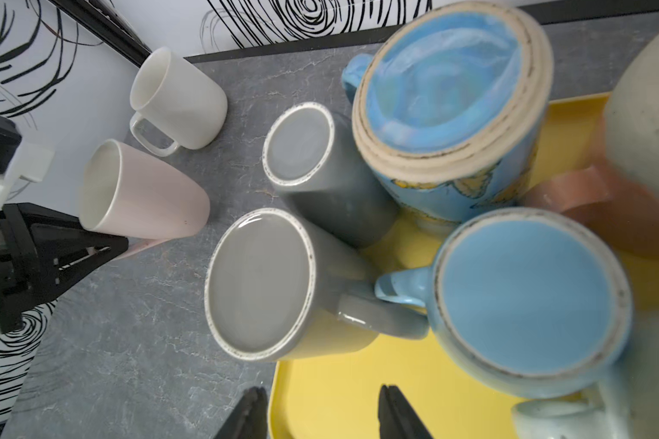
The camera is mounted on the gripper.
Is nudging the white mug at (181, 101) to the right in the camera frame the way to close the gap between it and the gripper?
Answer:
yes
Is the gripper's left side, from the camera's view, the side facing the white mug at (181, 101)?
Answer:
yes
